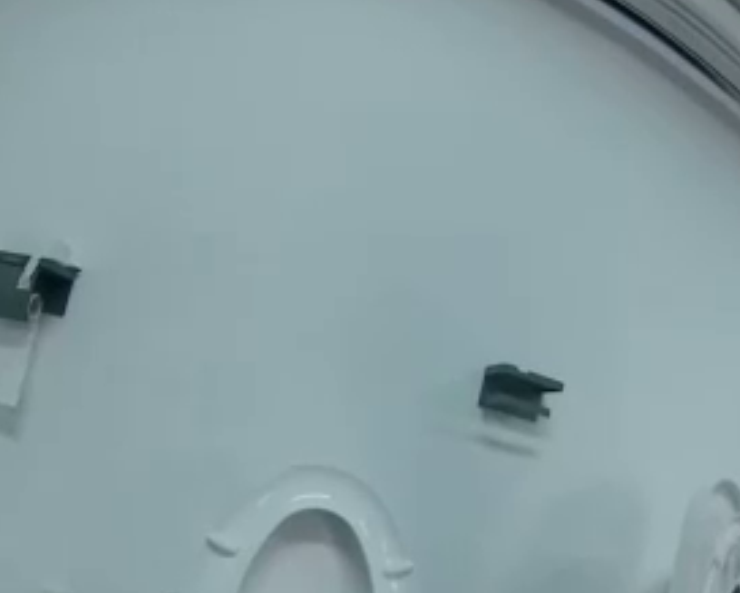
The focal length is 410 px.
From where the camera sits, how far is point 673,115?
141.7cm

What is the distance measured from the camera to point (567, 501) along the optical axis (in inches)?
35.59

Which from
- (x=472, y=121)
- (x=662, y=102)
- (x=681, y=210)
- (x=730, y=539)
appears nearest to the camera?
(x=730, y=539)

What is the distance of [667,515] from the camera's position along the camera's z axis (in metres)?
0.95

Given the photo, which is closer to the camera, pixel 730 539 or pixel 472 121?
pixel 730 539

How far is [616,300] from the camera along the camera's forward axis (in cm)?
110.0

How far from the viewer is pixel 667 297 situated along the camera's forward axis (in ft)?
3.78

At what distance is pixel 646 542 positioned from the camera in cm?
91.0

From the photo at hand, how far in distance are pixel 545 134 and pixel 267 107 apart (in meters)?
0.76

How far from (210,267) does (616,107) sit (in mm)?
1382

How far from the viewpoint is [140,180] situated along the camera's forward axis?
948 millimetres

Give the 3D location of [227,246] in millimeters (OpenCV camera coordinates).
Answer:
(-313, -120, 936)

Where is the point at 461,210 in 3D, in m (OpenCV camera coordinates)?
(0.224, -0.222, 1.069)

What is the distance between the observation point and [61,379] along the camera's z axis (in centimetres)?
79.5

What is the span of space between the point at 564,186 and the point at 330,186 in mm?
660

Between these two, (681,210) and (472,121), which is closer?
(472,121)

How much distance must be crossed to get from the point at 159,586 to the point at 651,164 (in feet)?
6.21

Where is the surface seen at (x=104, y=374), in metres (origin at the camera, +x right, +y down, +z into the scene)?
(-0.572, 0.131, 0.814)

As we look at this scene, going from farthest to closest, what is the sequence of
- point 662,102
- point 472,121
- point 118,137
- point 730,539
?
point 662,102, point 472,121, point 118,137, point 730,539

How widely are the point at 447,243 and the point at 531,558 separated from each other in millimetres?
836

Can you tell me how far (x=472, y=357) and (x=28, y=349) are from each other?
1002mm

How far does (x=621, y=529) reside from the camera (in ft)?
2.98
